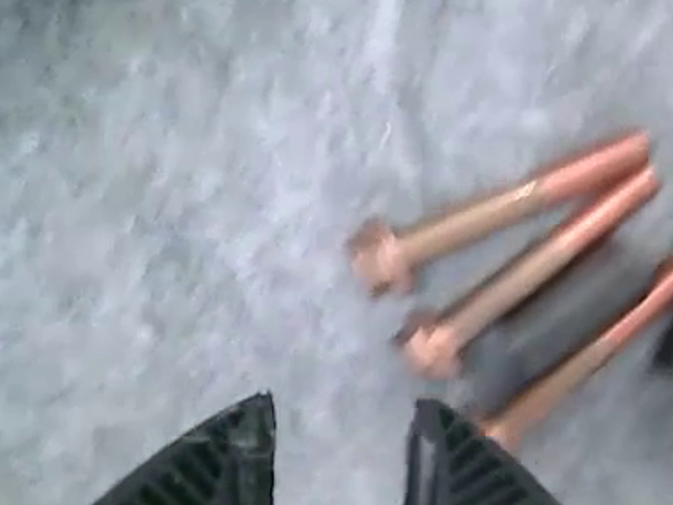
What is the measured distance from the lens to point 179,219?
0.194 meters

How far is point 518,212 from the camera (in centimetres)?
19.4

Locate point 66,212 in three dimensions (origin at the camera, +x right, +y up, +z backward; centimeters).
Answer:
(-6.5, 1.0, -19.3)

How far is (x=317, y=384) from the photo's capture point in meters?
0.213

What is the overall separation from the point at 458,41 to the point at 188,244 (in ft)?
0.266

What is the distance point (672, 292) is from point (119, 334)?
0.458 ft

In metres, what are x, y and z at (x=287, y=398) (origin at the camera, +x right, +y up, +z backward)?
(-0.013, -0.038, -0.209)

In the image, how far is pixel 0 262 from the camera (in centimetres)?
19.5

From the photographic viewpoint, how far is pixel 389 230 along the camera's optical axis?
19.2 centimetres

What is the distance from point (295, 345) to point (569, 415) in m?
0.079

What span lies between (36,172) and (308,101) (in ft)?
0.218

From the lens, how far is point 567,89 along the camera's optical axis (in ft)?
0.645

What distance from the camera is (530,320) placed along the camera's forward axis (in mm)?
191

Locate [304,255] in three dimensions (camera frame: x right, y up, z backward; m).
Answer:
(-0.008, -0.001, -0.199)

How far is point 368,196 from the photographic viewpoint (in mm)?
197

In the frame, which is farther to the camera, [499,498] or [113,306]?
[113,306]

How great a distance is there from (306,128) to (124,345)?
7.2 cm

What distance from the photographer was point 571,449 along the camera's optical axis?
0.744 ft

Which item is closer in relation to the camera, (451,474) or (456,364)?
(451,474)

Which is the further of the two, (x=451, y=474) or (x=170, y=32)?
(x=170, y=32)

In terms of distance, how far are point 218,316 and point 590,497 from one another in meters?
0.121
